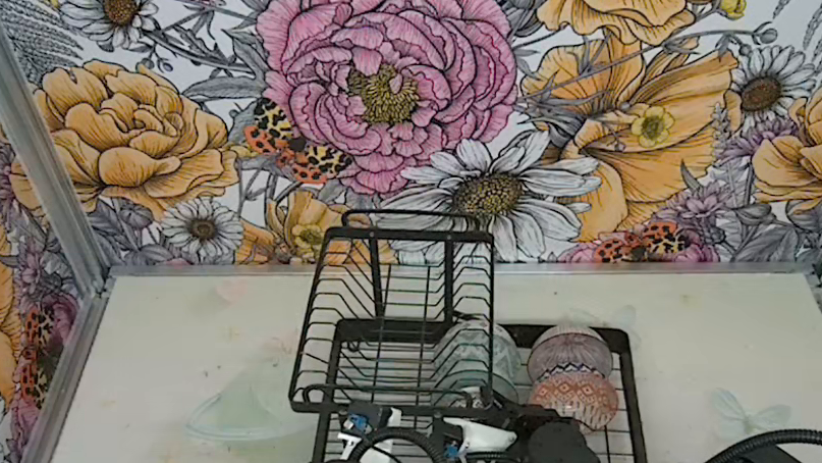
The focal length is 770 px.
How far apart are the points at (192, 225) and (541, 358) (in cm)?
58.9
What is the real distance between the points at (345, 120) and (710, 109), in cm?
50.2
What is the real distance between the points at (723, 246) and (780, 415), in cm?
31.6
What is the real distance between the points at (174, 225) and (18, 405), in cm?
34.9
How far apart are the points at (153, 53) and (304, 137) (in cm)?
21.8
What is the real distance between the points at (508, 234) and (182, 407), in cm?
55.8
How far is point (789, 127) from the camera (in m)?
1.088
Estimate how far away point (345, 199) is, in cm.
118.1
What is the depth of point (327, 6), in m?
0.951
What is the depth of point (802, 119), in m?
1.079
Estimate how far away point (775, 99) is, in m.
1.051
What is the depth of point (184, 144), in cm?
109.8
